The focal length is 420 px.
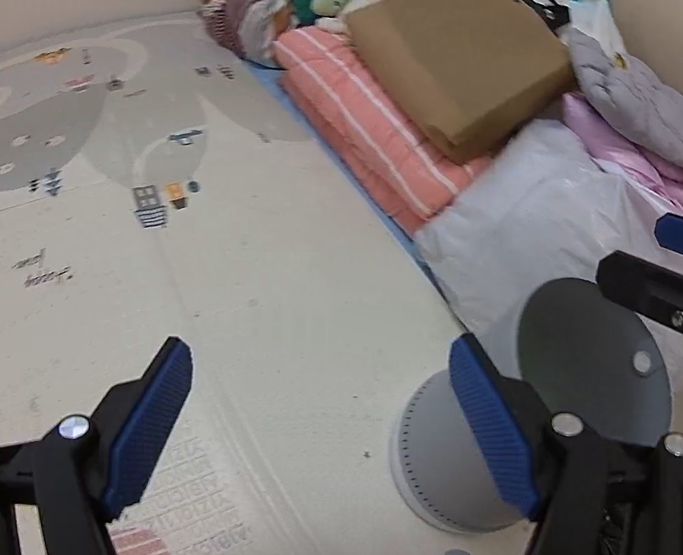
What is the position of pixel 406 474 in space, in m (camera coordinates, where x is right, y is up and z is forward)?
(0.081, -0.244, 0.473)

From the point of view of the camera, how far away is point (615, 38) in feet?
1.978

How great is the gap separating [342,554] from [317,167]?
26.93 inches

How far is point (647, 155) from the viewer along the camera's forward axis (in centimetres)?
48.8

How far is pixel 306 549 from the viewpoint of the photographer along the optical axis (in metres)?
0.431

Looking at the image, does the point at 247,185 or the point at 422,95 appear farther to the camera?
the point at 247,185

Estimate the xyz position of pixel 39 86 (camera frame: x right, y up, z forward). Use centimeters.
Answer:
(-80.5, 48.9, 81.7)

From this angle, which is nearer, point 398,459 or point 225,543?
point 225,543

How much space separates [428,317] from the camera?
67.1 cm

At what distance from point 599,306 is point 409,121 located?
44.8 centimetres

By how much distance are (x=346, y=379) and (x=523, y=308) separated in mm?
300

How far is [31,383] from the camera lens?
0.449 metres

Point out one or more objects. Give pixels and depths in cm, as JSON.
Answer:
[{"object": "patterned play mat", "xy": [250, 269], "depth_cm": 64.6}]

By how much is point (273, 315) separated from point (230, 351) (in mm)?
87

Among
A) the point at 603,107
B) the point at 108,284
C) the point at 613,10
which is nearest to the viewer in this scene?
the point at 603,107

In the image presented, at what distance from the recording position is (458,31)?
640 millimetres

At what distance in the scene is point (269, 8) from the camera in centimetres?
92.6

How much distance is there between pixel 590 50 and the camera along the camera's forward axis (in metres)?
0.493
